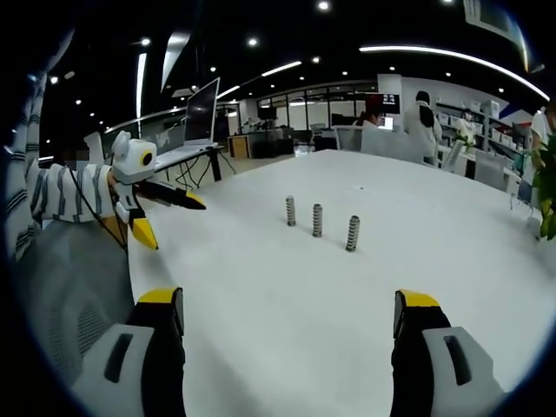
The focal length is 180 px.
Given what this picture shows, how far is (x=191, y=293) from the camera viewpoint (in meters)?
0.212

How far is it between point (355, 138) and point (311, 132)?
143.99 inches

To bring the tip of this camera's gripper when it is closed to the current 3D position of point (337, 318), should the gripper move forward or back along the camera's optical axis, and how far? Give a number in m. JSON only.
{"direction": "forward", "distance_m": 0.047}

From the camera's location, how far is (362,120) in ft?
6.216

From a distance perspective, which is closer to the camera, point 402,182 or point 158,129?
point 402,182

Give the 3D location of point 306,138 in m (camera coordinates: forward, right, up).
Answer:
(5.380, 0.643, 2.293)

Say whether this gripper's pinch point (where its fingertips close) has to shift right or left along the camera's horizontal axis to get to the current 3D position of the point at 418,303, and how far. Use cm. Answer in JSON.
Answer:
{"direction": "right", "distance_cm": 6.8}

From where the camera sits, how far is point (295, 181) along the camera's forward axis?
60.2cm

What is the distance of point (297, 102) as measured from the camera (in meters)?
5.497

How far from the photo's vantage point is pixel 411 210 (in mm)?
366

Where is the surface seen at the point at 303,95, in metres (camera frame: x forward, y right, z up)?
(5.326, 0.612, 3.938)

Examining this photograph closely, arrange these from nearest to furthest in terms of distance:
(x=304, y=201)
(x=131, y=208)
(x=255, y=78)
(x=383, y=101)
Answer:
(x=131, y=208)
(x=304, y=201)
(x=383, y=101)
(x=255, y=78)

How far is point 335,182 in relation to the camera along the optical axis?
0.558 m

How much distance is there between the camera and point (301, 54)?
137.25 inches

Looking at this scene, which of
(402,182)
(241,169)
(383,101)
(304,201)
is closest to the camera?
(304,201)

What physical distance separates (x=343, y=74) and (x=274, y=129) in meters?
3.029

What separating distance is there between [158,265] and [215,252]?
115mm

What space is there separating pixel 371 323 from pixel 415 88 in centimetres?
624.4

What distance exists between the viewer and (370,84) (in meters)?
4.323

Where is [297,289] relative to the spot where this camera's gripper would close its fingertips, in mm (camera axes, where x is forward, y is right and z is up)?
(91, 11, -35)

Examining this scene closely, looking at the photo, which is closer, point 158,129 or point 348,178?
point 348,178

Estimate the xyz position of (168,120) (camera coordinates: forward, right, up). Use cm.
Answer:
(477.1, -400.5, 314.2)

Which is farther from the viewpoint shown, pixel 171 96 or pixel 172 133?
pixel 172 133

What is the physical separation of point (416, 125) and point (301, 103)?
476.5cm

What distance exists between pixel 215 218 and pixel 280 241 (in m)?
0.183

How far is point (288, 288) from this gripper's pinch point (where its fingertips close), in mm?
100

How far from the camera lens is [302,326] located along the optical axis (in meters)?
0.169
